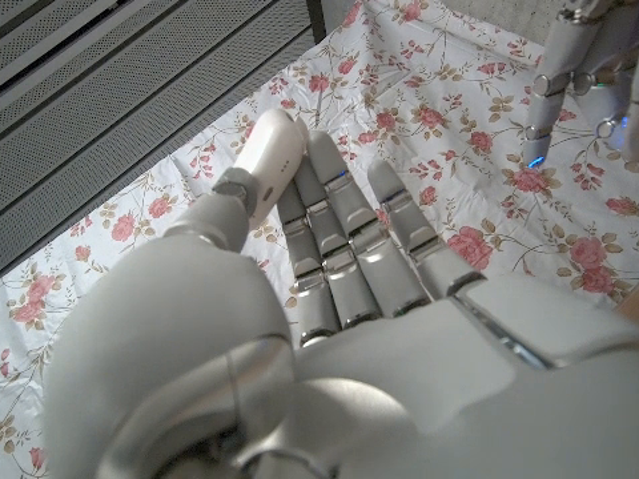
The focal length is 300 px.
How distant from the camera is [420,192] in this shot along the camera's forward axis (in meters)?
0.618

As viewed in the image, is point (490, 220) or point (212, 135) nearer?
point (490, 220)

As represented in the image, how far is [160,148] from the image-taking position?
145.9 cm

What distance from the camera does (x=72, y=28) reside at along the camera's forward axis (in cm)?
104.6

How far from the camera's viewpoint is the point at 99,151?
131.5 cm

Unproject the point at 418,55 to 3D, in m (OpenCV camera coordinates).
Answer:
(0.261, -0.444, 0.785)

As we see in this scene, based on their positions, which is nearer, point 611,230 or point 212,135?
point 611,230

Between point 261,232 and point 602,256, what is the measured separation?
632 millimetres

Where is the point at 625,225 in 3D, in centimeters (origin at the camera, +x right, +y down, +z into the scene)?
(53.6, -2.2, 51.1)

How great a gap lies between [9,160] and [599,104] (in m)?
1.682

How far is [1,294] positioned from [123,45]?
3.057ft

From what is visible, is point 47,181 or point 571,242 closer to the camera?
point 571,242

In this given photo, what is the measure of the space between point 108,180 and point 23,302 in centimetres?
91.8

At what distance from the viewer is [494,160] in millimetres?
621

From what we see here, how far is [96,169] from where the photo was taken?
1.353 metres

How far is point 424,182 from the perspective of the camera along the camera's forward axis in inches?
24.54

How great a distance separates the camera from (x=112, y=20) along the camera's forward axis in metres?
1.093
